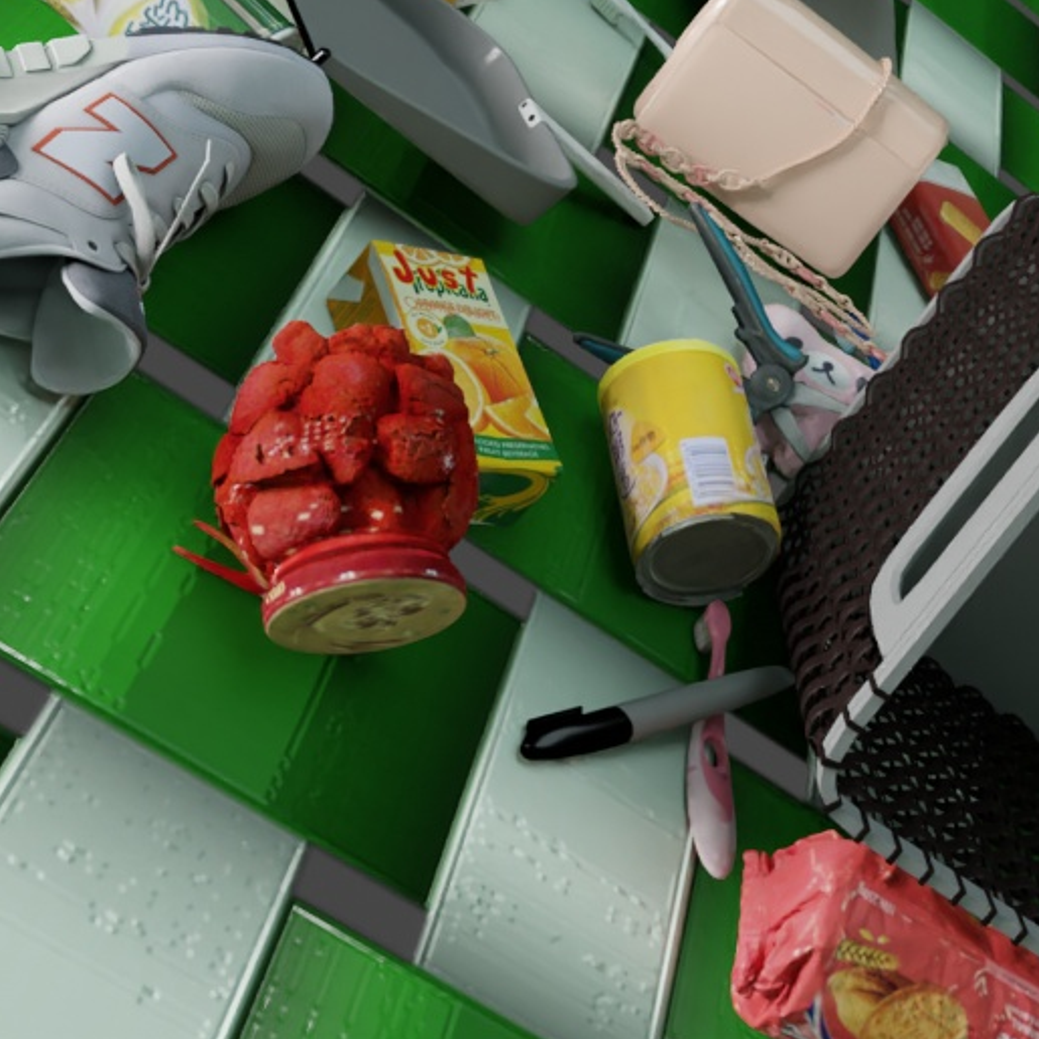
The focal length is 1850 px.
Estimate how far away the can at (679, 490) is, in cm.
82.5
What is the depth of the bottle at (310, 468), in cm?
66.9
